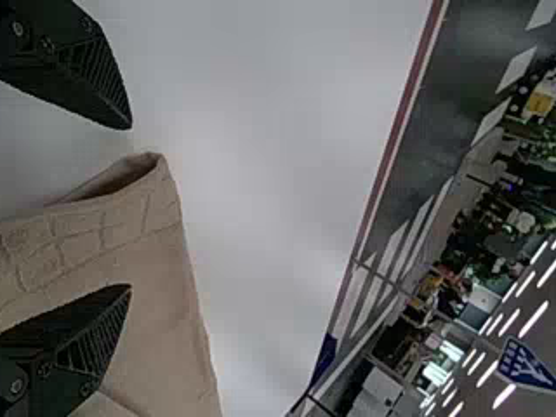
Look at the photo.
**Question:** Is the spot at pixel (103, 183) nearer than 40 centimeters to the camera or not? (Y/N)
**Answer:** Y.

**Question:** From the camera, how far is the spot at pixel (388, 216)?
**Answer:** 424.4 centimeters.

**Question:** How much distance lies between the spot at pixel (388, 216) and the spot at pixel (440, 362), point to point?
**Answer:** 606.4 centimeters.

